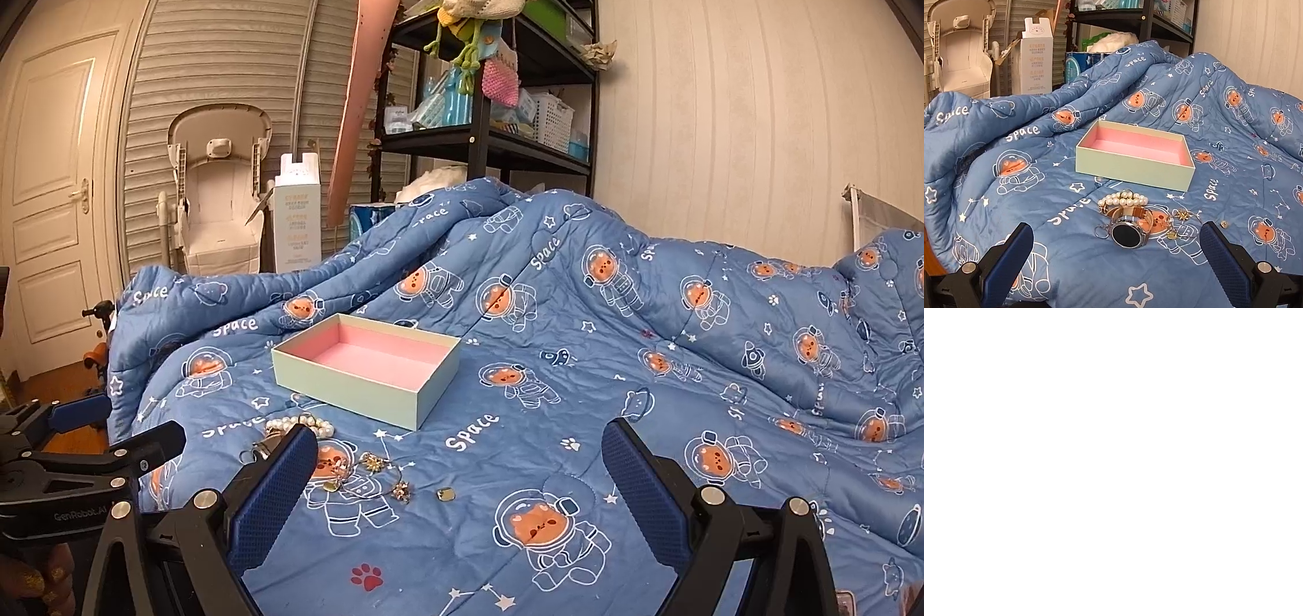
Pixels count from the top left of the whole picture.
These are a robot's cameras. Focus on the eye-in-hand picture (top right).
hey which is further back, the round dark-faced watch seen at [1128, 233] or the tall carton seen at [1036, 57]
tall carton
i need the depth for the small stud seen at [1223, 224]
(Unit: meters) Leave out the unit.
0.270
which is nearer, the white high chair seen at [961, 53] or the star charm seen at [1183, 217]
star charm
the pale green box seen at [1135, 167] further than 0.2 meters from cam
Yes
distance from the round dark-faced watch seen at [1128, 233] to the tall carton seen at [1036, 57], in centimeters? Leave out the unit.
63.8
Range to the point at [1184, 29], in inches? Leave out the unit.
48.4
